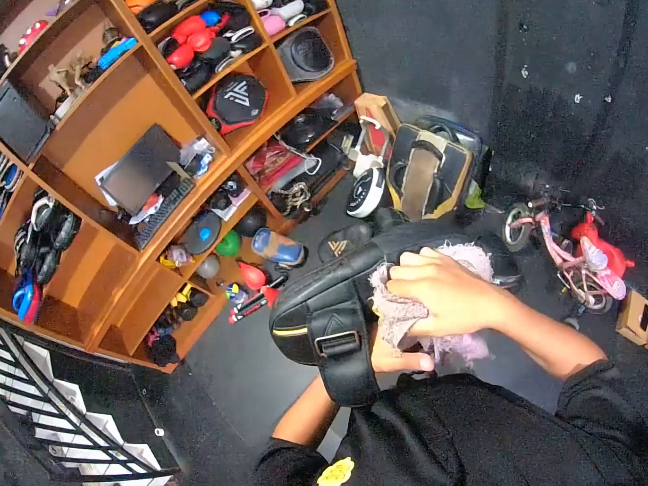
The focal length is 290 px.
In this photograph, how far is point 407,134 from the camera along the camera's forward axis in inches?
58.18

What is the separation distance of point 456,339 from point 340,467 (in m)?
0.217

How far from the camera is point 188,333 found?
1.838 m

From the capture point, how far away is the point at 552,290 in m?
1.201

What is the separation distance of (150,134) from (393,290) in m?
1.576

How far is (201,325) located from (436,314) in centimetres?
189.2

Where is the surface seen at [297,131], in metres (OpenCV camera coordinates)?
(-0.181, -0.743, 1.843)

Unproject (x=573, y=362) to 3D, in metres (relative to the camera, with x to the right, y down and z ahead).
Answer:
(0.348, 0.163, 0.267)

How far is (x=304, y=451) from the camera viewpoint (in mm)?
384

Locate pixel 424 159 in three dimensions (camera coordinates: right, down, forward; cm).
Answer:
(52.8, -44.8, 143.7)

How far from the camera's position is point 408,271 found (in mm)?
351

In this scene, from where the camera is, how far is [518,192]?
4.515 feet

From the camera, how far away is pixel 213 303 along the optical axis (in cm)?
188.9

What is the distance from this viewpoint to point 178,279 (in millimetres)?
1718

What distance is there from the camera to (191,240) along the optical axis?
5.578 feet

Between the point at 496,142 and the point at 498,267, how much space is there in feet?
2.333

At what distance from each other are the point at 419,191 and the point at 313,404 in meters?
1.373

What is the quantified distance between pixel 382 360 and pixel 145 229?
1435 mm
